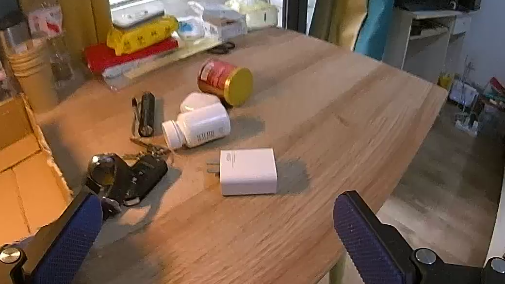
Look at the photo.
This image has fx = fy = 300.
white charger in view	yes
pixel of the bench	not in this picture
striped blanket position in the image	no striped blanket in this image
